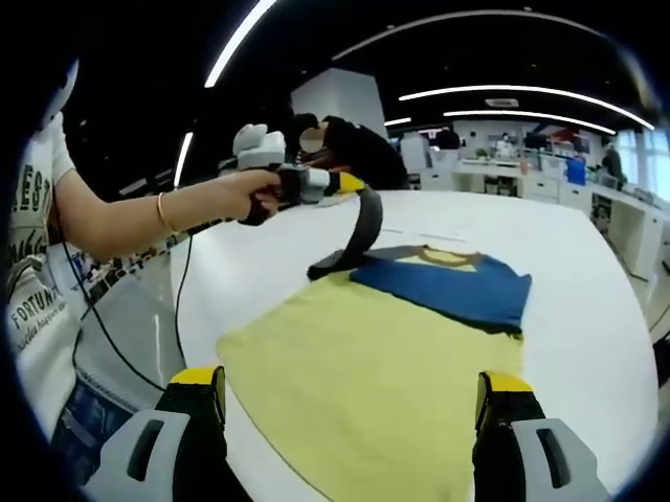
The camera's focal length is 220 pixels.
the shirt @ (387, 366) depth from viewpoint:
22 cm
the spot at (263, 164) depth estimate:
26 cm
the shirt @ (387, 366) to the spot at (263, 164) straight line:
30 cm
